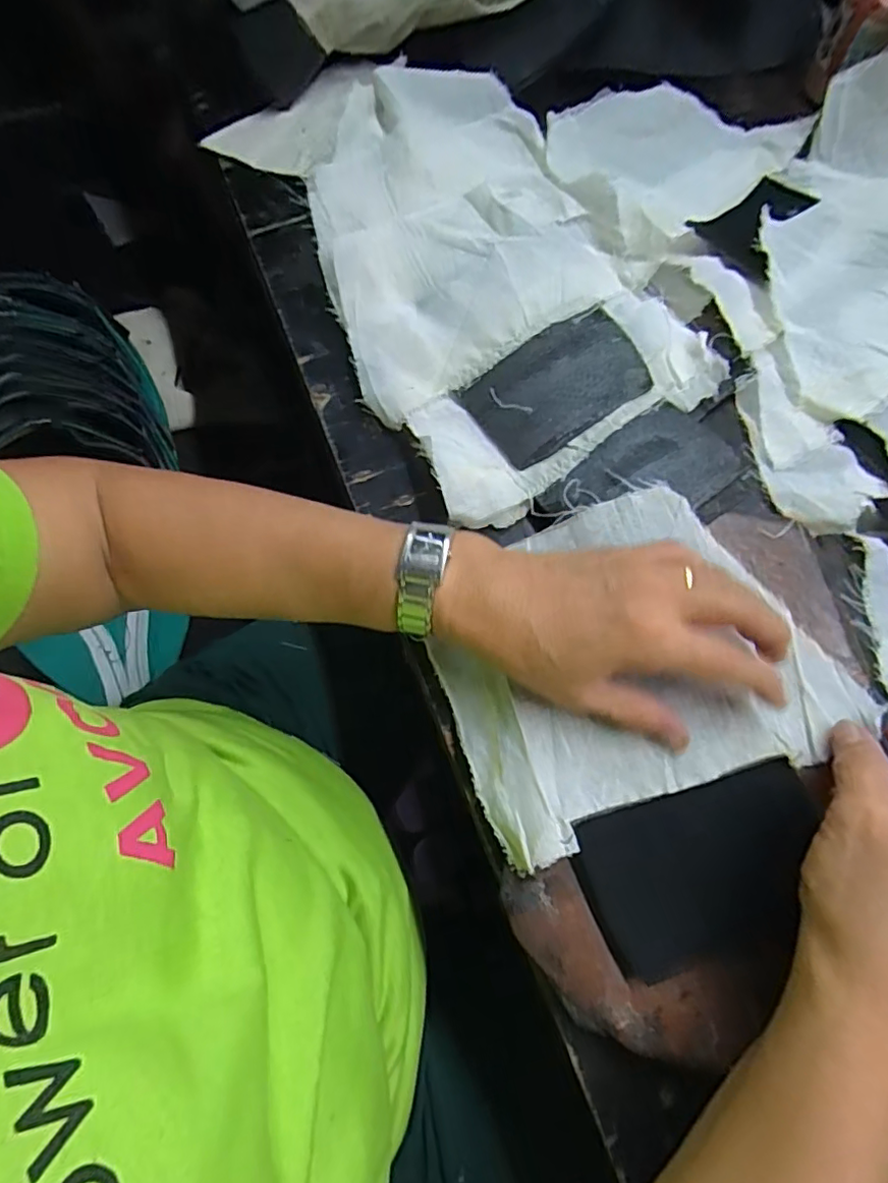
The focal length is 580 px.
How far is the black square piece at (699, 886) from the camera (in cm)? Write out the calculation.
Opposite edges: (570, 866), (829, 782)
Physical size ~ 12.6 cm
Apparent size = sqrt((829 - 570)**2 + (866 - 782)**2) = 272 px
Distance from the camera = focal length * physical size / apparent size = 580 * 12.6 / 272 = 26.9 cm
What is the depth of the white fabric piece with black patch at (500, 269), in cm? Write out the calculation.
Opposite edges: (348, 94), (599, 441)
Physical size ~ 29.8 cm
Apparent size = sqrt((599 - 348)**2 + (441 - 94)**2) = 428 px
Distance from the camera = focal length * physical size / apparent size = 580 * 29.8 / 428 = 40.4 cm
